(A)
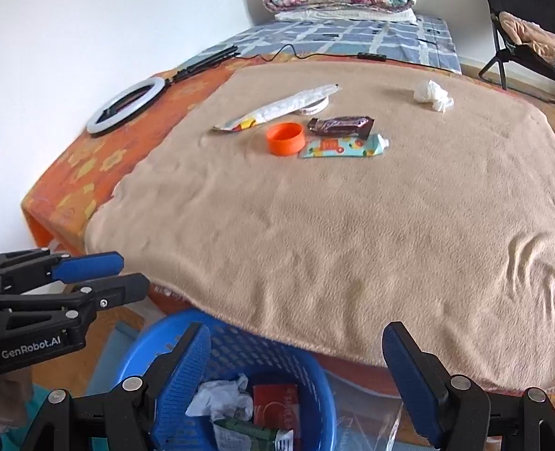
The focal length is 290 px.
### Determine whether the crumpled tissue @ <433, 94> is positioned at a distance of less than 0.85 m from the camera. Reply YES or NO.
YES

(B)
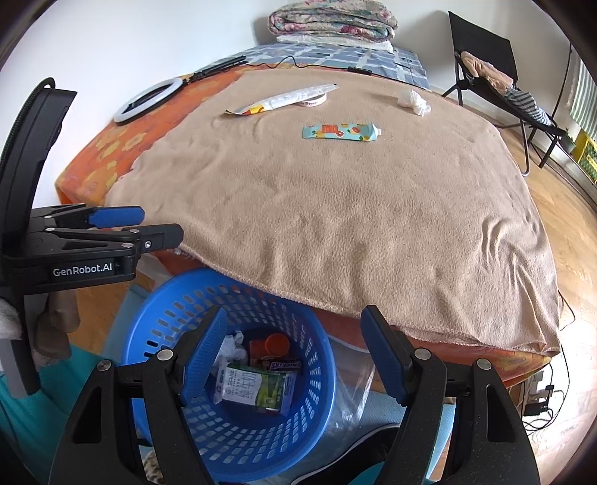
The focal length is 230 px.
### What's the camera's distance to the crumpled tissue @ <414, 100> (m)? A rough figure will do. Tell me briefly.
0.30 m or so.

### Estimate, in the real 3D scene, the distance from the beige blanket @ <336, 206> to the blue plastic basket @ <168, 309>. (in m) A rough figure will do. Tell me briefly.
approx 0.24 m

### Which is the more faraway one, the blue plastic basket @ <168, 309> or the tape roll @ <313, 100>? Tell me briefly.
The tape roll is more distant.

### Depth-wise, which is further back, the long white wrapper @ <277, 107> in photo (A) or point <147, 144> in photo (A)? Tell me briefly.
My answer is point <147, 144> in photo (A).

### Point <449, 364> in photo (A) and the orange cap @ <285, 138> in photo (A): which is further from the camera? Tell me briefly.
Looks like the orange cap @ <285, 138> in photo (A).

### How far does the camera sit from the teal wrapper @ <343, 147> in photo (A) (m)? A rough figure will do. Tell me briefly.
Maybe 0.32 m.

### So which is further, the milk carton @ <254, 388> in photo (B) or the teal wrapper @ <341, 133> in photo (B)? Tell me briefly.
That's the milk carton.

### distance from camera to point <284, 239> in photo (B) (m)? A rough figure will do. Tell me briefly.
Maybe 0.20 m.

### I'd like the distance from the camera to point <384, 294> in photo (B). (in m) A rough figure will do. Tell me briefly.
I'd estimate 0.17 m.

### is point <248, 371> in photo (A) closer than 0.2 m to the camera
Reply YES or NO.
NO

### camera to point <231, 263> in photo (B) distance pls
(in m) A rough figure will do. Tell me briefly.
Estimated at 0.19 m.

